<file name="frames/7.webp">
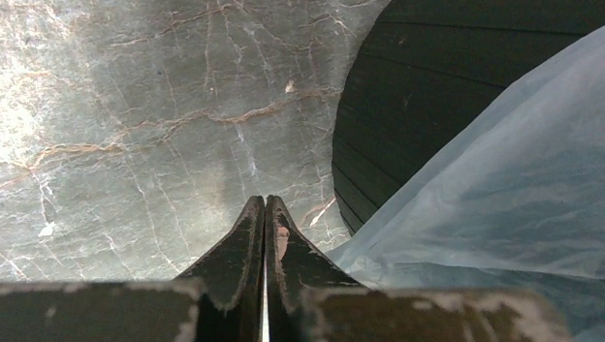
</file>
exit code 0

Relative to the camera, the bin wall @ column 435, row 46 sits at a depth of 0.137 m.
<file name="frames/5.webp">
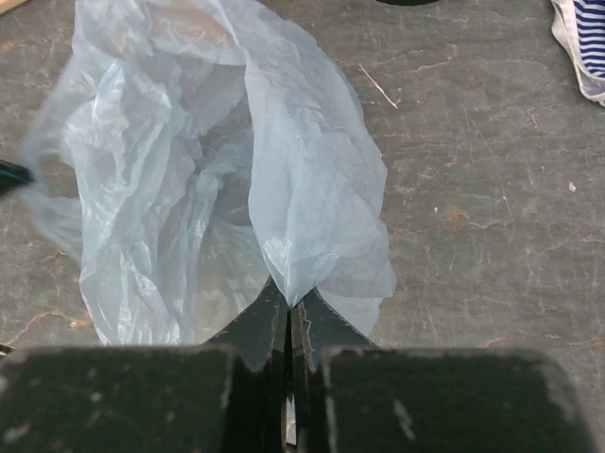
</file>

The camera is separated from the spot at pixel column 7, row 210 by 0.454 m.
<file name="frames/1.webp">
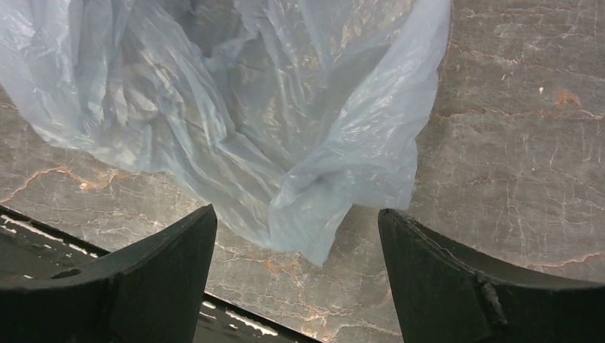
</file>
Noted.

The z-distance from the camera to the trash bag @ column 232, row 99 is 0.278 m.
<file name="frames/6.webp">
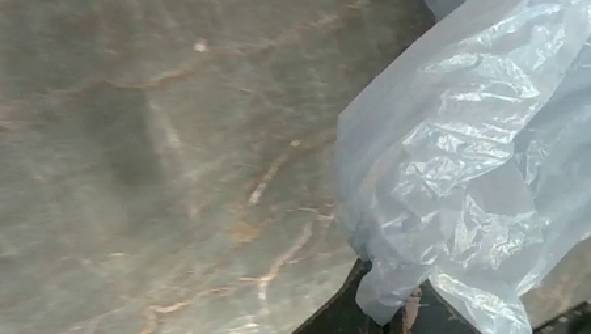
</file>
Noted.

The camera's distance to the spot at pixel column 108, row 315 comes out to 0.224 m.
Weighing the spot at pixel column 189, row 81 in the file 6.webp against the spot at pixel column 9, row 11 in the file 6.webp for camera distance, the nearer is the spot at pixel column 9, row 11 in the file 6.webp.
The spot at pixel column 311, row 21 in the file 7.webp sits 0.158 m from the camera.
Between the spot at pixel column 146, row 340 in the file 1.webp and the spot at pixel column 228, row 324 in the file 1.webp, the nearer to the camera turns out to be the spot at pixel column 146, row 340 in the file 1.webp.
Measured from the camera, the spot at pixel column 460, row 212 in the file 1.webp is 0.269 m away.
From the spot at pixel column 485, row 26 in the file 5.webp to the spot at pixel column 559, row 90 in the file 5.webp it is 0.110 m.
